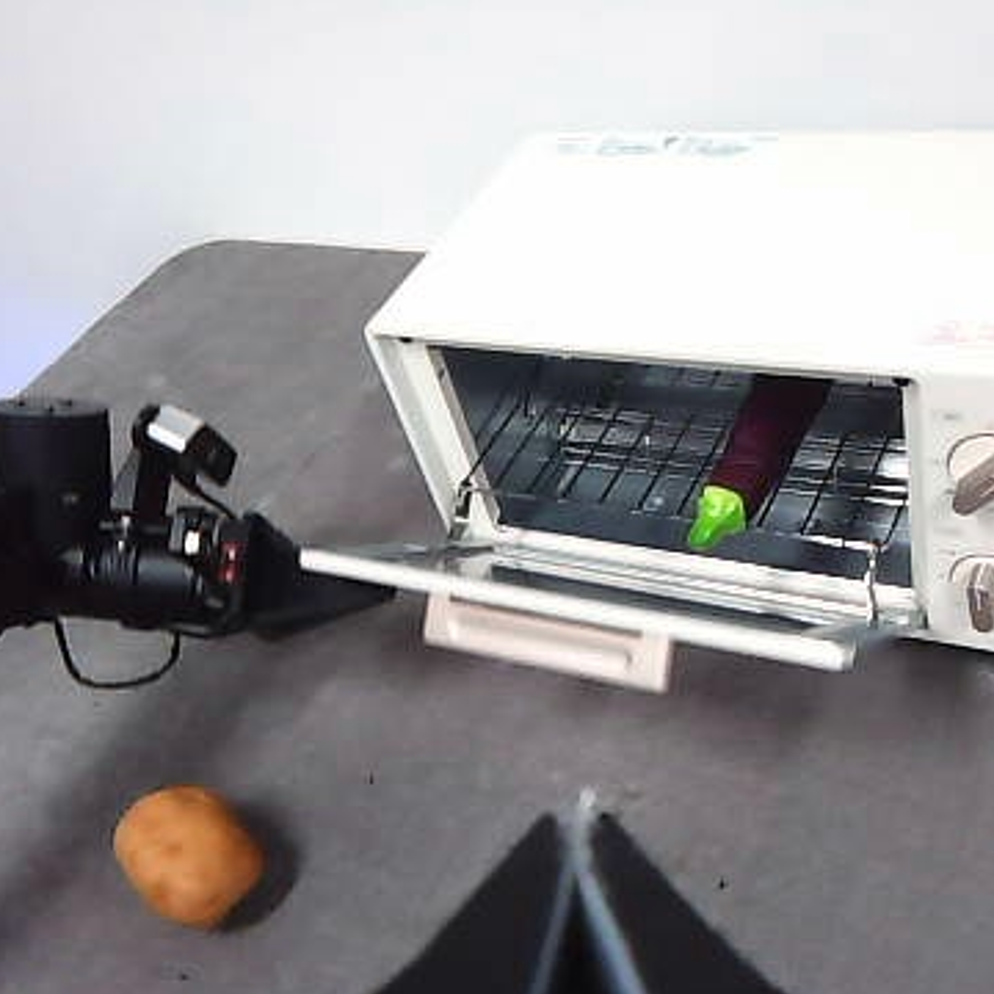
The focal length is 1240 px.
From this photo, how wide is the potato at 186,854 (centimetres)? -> 7.7
